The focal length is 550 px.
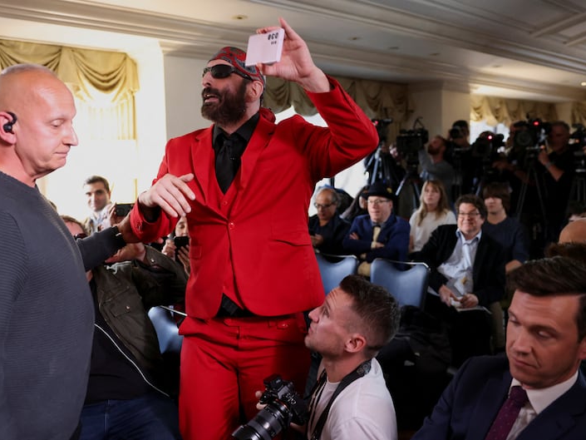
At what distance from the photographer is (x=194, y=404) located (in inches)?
55.9

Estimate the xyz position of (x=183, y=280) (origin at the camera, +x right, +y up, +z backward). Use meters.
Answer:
(-0.43, -0.24, -2.13)

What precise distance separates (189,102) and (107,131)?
90cm

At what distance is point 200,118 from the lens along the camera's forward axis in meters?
5.44

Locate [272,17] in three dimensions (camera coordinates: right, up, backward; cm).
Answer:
(-19, 183, -494)

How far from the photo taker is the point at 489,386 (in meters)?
1.17

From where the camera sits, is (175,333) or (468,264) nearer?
(175,333)

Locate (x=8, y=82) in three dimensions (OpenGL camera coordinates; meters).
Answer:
(-0.48, 0.23, -0.93)

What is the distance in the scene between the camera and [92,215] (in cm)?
427

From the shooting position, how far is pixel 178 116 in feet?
17.3

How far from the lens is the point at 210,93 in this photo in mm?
1431

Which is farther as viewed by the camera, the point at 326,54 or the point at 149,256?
the point at 326,54

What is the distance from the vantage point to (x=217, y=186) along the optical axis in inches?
55.9

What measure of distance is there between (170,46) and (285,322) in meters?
4.25

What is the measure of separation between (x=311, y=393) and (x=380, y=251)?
2.41 m

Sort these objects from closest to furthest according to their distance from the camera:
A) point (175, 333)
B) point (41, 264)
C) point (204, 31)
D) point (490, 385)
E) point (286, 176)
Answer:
point (41, 264) < point (490, 385) < point (286, 176) < point (175, 333) < point (204, 31)

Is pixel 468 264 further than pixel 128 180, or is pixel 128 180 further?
pixel 128 180

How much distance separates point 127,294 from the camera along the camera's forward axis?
1930 mm

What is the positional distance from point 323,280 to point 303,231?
6.16ft

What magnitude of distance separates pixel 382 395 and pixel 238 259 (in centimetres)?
49

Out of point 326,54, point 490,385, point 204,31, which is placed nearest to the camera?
point 490,385

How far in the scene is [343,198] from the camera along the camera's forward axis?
18.0ft

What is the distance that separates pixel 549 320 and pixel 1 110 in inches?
42.8
